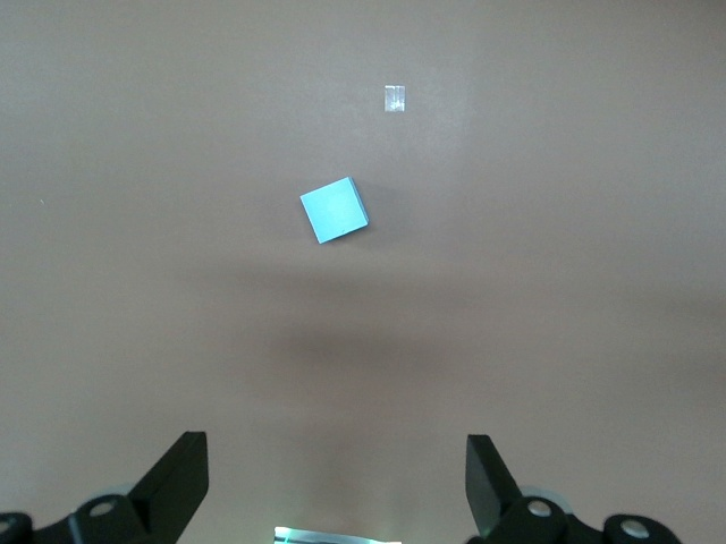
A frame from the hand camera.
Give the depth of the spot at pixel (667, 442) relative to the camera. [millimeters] 635 millimeters.
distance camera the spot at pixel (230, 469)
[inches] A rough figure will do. 26 inches, roughly.
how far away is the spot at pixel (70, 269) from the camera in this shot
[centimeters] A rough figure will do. About 60 centimeters from the camera.
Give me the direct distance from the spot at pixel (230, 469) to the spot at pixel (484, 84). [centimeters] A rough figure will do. They're about 65 centimeters apart.
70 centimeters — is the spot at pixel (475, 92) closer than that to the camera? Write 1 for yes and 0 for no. 1
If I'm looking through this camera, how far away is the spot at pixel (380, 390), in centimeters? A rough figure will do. Looks like 63 centimeters.
